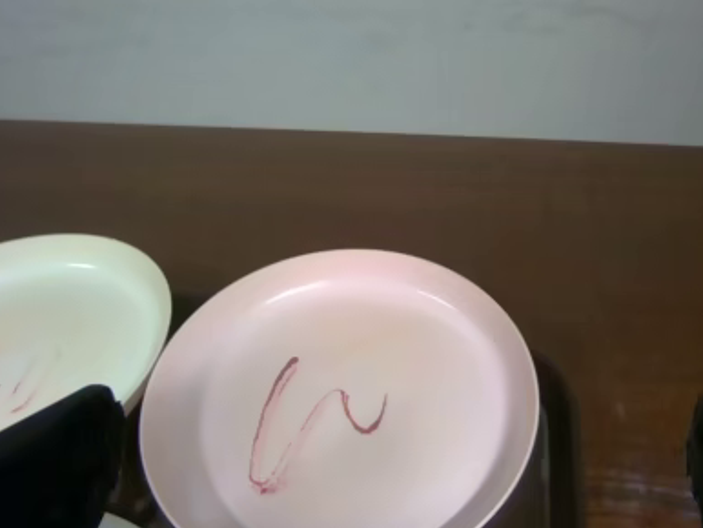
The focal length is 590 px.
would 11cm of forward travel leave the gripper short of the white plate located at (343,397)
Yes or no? yes
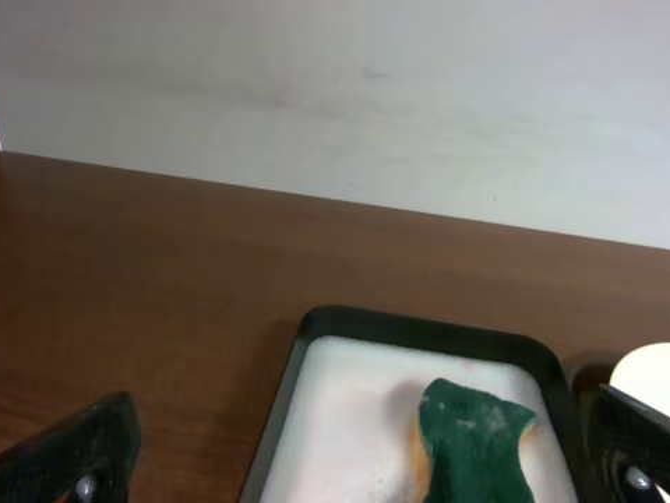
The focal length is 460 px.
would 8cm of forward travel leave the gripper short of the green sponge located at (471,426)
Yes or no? yes
